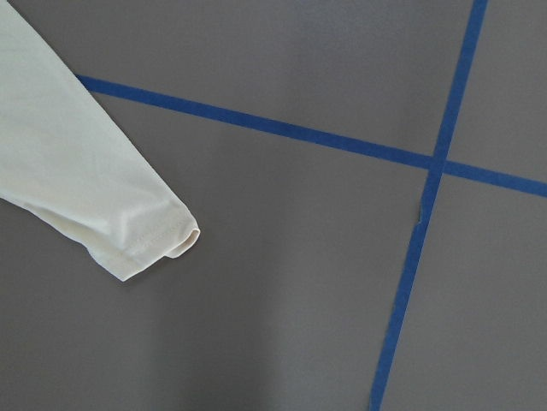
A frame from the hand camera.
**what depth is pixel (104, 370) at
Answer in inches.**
That's 12.1 inches.

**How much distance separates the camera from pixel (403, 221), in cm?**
29.2 centimeters from the camera.

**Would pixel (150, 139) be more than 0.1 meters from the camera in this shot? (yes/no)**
Yes

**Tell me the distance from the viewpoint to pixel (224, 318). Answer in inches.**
Depth: 11.9 inches.

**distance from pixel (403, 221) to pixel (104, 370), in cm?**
Approximately 25.6 centimeters.

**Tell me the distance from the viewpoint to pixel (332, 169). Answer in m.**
About 0.293 meters from the camera.

